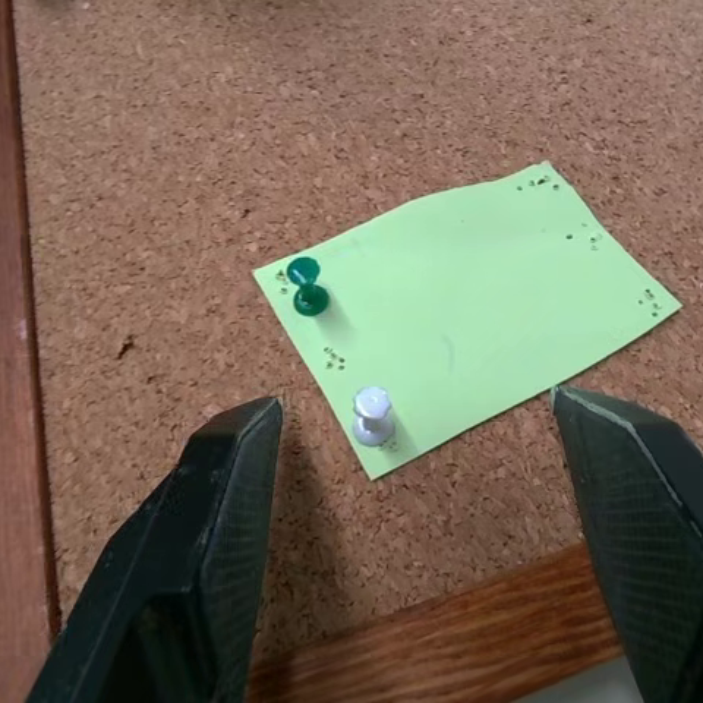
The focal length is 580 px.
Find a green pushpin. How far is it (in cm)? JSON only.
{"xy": [311, 299], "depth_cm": 12.4}
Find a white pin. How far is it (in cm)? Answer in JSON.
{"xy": [374, 425], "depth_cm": 10.9}
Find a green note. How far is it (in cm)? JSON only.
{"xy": [478, 296], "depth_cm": 12.7}
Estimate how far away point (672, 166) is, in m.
0.145
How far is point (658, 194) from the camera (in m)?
0.141
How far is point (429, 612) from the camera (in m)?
0.098
